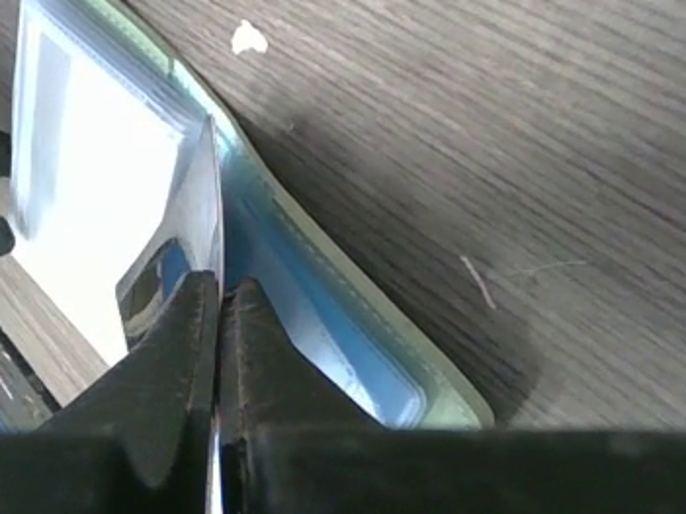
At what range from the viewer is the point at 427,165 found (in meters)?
0.143

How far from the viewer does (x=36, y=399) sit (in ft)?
1.111

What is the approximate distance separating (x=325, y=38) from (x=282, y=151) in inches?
1.12

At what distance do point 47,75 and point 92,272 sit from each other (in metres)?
0.055

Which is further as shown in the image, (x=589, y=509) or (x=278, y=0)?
(x=278, y=0)

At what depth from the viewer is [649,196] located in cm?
11.7

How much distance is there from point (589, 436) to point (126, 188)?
0.172 metres

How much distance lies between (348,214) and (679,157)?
6.4 centimetres

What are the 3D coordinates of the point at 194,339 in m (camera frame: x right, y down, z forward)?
(-0.019, 0.010, 0.108)

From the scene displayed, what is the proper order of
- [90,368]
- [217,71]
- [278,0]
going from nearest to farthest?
[278,0] → [217,71] → [90,368]

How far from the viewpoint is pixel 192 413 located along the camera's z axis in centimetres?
8.5

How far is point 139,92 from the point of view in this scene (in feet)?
0.588

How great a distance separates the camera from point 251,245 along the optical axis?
6.74 inches

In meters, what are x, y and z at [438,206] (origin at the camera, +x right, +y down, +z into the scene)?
(0.015, -0.009, 0.145)

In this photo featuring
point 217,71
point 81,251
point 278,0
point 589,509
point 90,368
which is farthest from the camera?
point 90,368

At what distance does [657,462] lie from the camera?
3.6 cm

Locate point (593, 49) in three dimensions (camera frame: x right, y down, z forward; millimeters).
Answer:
(33, -28, 115)

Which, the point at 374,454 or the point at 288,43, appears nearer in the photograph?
the point at 374,454

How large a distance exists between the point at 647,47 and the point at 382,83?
0.046m

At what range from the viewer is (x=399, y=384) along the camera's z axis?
6.03 inches

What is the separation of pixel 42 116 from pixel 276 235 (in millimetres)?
82

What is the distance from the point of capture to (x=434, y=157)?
5.55 inches

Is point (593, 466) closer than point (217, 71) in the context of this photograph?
Yes
